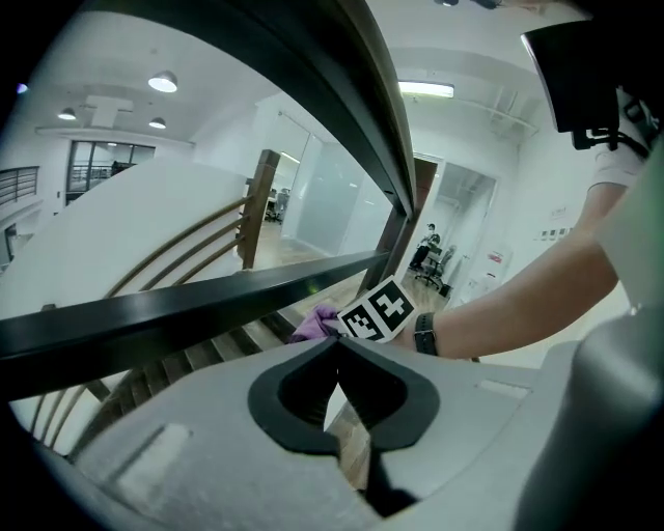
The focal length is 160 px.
closer one? the point at column 199, row 178 / the cloth at column 315, row 323
=> The cloth at column 315, row 323
Find the depth of the point at column 379, row 207. Roughly is fine.
=> ~2.6 metres
Is the camera closer to the point at column 205, row 217 than to the point at column 255, row 230?
=> Yes
farther from camera: the point at column 279, row 236 or the point at column 236, row 239?
=> The point at column 279, row 236
